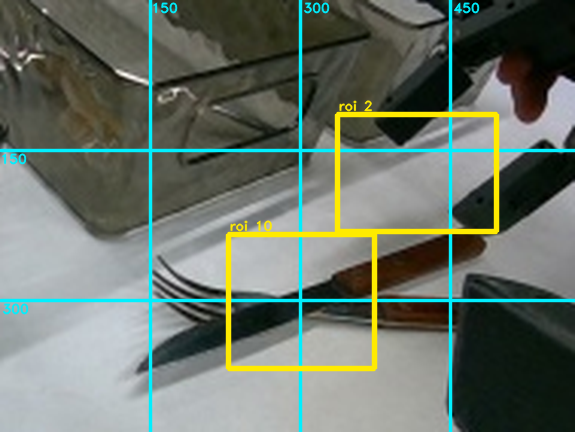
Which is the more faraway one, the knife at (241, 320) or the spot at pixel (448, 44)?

the spot at pixel (448, 44)

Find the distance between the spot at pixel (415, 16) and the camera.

52.6 centimeters

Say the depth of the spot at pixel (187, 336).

24.3 centimeters

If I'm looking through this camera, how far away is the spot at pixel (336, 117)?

41.0 centimeters

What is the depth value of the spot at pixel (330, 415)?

24.9 centimeters

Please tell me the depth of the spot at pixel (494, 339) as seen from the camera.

8.9 centimeters

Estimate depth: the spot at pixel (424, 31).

37.4 centimeters

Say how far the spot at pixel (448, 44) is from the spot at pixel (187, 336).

16.8 centimeters

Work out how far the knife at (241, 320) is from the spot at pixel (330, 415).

4.8 centimeters

